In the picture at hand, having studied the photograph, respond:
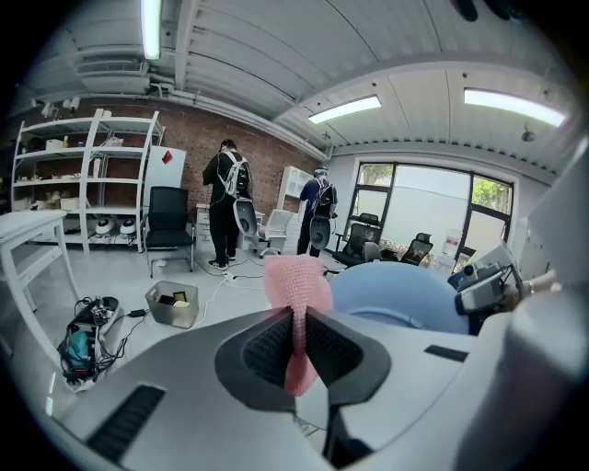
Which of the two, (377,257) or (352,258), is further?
(352,258)

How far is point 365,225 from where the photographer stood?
2.19 meters

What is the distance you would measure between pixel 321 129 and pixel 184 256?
3.55 meters

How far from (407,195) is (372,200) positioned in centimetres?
81.1

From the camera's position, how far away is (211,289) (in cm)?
123.5

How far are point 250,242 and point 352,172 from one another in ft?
9.41

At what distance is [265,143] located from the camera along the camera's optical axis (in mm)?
2640

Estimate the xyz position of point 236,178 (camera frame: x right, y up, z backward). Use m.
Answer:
(-0.655, 0.631, -1.381)

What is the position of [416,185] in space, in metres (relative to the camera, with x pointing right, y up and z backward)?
(2.476, 1.063, -2.246)

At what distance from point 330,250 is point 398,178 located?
7.706 ft

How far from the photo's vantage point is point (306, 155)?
3375 millimetres

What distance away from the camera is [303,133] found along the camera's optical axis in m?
2.95

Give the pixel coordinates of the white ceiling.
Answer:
[258, 55]

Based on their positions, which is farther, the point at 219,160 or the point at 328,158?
the point at 328,158

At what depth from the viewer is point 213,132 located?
6.415 feet

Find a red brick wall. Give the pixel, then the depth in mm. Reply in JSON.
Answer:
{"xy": [188, 147], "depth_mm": 1777}

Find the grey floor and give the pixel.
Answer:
[110, 277]

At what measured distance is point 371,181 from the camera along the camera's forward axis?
302.7 centimetres

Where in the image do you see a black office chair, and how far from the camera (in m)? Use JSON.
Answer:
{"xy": [170, 224], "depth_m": 1.305}

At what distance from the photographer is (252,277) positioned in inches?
65.50
